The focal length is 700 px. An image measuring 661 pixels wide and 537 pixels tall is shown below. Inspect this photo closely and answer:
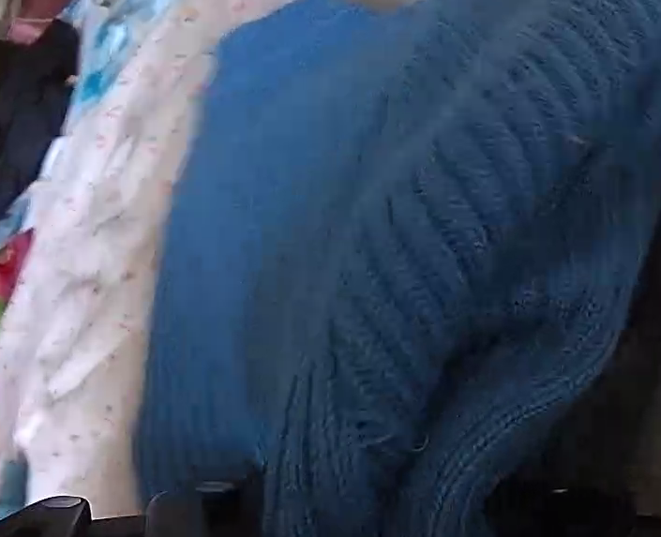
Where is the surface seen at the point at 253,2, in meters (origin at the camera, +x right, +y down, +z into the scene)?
(-0.048, -0.159, 0.397)

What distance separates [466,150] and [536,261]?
0.059 ft

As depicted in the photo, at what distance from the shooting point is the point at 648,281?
120mm

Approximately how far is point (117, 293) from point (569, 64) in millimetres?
399

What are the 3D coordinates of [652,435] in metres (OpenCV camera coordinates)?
(0.057, 0.030, 0.113)

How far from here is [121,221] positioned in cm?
51.6

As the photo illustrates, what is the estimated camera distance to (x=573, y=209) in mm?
94

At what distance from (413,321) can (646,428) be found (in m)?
0.054

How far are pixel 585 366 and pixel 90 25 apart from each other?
1205mm

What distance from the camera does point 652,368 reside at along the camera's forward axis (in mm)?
116

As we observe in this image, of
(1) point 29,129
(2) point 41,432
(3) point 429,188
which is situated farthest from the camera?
(1) point 29,129

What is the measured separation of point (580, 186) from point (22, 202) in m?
1.010

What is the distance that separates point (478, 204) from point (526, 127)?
0.042ft

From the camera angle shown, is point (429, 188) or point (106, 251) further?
point (106, 251)

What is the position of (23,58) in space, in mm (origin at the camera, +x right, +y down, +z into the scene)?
(-532, -361, 1086)

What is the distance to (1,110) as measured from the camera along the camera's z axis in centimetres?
101.7

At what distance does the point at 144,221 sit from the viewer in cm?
47.0

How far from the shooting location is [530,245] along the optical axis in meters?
0.093

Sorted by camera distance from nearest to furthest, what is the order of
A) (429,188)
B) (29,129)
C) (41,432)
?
(429,188), (41,432), (29,129)

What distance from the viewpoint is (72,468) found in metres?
0.455

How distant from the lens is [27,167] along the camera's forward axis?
0.947m
